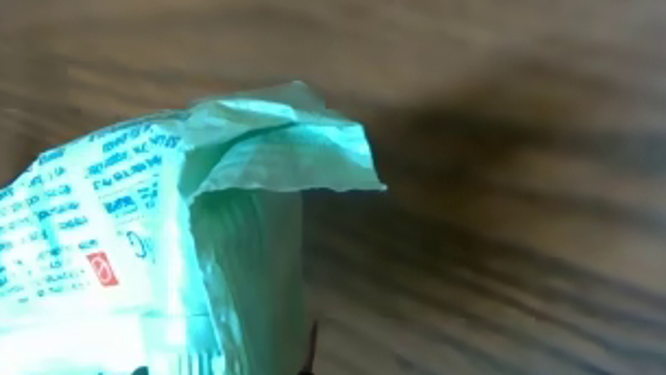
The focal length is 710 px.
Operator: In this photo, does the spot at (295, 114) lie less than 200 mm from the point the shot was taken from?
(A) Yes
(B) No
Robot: (A) Yes
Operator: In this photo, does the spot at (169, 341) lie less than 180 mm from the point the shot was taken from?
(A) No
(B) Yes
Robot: (B) Yes
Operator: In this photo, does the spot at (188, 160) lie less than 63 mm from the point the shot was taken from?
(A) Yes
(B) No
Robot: (B) No
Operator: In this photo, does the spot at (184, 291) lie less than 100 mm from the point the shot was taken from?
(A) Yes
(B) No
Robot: (A) Yes
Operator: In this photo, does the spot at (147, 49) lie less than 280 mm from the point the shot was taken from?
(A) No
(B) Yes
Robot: (B) Yes
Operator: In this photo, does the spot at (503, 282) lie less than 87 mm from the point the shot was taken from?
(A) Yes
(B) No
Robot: (B) No
